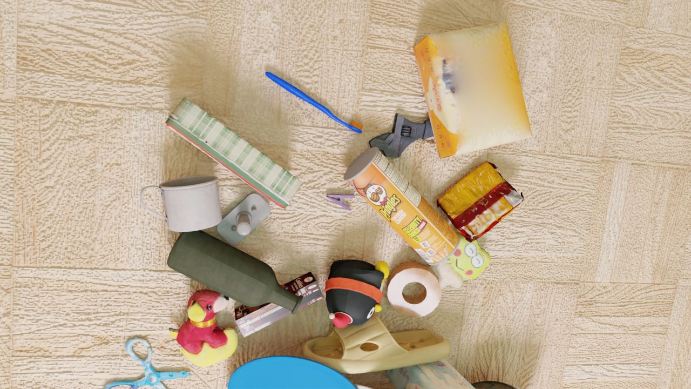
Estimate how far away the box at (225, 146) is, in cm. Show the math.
Opposite edges: (174, 110), (293, 196)
True size across the view ~ 21.7 cm
Size in the image = sqrt((293 - 174)**2 + (196 - 110)**2) = 147 px
Focal length ~ 500 px
Depth = focal length * true size / size in the image = 500 * 21.7 / 147 = 73.8 cm
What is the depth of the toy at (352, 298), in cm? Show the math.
Opposite edges: (355, 259), (355, 325)
True size across the view ~ 10.8 cm
Size in the image = 325 - 259 = 66 px
Depth = focal length * true size / size in the image = 500 * 10.8 / 66 = 81.8 cm
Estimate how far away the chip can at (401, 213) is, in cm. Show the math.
Opposite edges: (355, 159), (450, 253)
True size across the view ~ 22.6 cm
Size in the image = sqrt((450 - 355)**2 + (253 - 159)**2) = 134 px
Depth = focal length * true size / size in the image = 500 * 22.6 / 134 = 84.3 cm
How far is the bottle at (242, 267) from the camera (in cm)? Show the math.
Opposite edges: (174, 244), (299, 306)
True size across the view ~ 21.4 cm
Size in the image = sqrt((299 - 174)**2 + (306 - 244)**2) = 140 px
Depth = focal length * true size / size in the image = 500 * 21.4 / 140 = 76.4 cm
